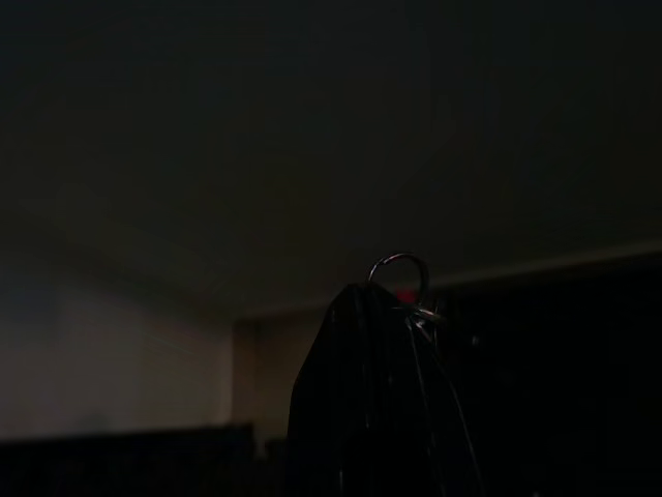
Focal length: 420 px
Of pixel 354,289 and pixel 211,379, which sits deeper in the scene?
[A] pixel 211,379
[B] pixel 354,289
[A] pixel 211,379
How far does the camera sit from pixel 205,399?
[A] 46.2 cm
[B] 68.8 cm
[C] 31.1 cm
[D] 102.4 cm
[B] 68.8 cm
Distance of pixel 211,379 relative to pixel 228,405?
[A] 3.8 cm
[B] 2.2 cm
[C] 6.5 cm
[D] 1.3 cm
[C] 6.5 cm
